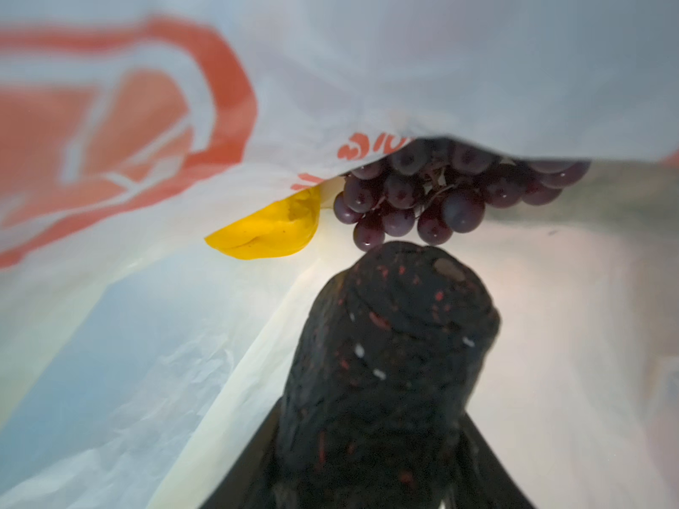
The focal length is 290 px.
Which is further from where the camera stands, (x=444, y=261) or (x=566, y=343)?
(x=566, y=343)

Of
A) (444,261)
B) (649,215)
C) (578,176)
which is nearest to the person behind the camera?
(444,261)

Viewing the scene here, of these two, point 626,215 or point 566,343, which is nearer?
point 626,215

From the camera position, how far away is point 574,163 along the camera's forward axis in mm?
94

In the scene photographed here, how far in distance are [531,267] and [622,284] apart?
43 millimetres

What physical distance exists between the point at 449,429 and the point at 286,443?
4.1 centimetres

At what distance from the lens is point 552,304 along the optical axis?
163mm

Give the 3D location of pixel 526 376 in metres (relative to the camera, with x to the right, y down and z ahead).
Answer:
(0.129, 0.079, 0.189)

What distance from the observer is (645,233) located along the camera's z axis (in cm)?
12.8

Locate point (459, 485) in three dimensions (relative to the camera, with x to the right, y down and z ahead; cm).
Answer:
(2.9, 5.3, 6.8)

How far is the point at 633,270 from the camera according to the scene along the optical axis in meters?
0.136

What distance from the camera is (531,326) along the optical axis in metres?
0.174

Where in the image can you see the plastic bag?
(115, 362)

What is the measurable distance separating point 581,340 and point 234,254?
21.9 centimetres

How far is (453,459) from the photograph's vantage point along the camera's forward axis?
0.072m

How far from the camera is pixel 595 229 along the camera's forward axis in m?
0.138

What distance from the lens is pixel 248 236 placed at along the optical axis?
0.175 m
